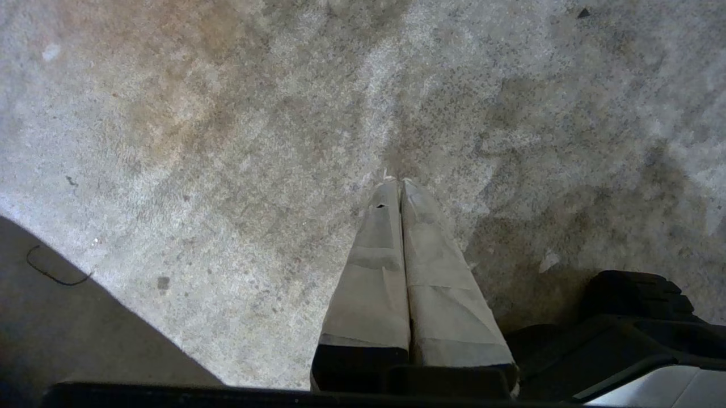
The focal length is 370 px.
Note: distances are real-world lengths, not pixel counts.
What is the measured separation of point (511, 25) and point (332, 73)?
234 millimetres

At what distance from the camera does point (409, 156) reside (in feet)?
1.62

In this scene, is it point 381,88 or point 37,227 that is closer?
point 381,88

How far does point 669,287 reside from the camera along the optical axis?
43.0cm

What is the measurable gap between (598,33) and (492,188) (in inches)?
9.05

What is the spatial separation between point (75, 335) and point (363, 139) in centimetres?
53.6

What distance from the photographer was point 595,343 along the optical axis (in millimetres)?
322

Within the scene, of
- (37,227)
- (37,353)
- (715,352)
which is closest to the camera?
(715,352)

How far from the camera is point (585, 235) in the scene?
0.51m

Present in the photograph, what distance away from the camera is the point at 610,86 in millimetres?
467

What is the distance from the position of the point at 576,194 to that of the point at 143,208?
60.6 centimetres

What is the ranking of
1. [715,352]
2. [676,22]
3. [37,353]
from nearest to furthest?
[715,352]
[676,22]
[37,353]

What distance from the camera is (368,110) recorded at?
19.02 inches

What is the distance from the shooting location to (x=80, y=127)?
0.50 meters

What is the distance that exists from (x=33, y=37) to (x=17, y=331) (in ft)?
1.43

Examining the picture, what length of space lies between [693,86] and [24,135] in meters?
0.89

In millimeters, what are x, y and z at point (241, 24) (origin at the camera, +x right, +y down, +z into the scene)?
(-156, -238, 466)

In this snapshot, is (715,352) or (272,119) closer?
(715,352)

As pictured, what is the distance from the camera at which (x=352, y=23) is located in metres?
0.46

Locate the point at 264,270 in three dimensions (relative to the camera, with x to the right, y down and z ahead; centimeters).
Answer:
(-14.3, 8.8, 53.1)

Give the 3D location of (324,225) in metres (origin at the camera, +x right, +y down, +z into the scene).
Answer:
(-0.055, 0.022, 0.516)

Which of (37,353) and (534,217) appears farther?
(37,353)

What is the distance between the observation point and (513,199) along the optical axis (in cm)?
50.2
